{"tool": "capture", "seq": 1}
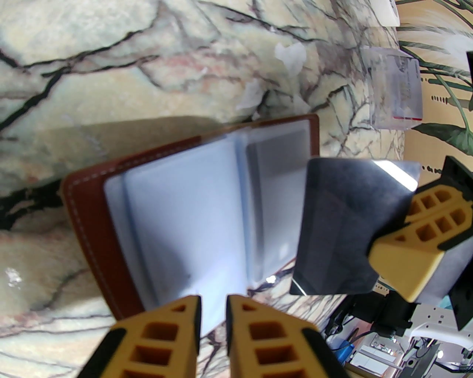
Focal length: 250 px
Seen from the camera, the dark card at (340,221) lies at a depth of ten centimetres.
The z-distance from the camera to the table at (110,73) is eight centimetres.
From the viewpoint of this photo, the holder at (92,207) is seven centimetres away.
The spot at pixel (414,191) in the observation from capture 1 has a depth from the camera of eight centimetres.
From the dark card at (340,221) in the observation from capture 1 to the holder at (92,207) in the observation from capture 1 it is ten centimetres.
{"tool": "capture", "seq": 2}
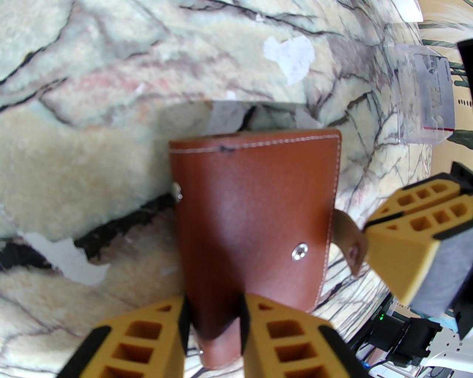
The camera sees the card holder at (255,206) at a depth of eight centimetres.
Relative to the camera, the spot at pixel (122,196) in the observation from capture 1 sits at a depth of seven centimetres.
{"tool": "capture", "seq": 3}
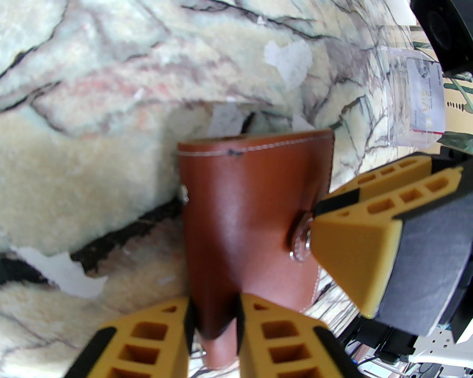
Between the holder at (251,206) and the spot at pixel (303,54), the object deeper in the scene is the spot at pixel (303,54).
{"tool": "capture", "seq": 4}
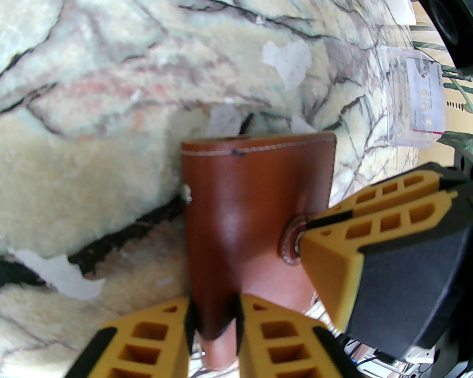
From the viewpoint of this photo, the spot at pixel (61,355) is six centimetres away.
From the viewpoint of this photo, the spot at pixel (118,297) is seven centimetres away.
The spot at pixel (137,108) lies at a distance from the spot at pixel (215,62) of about three centimetres.
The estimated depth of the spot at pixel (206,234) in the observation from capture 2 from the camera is seven centimetres.
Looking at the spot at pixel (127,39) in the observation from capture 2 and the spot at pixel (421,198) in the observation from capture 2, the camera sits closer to the spot at pixel (127,39) in the observation from capture 2.
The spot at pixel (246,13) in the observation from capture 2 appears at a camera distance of eight centimetres.
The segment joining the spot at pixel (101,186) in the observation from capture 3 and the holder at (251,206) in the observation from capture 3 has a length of five centimetres.
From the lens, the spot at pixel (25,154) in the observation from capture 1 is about seven centimetres away.
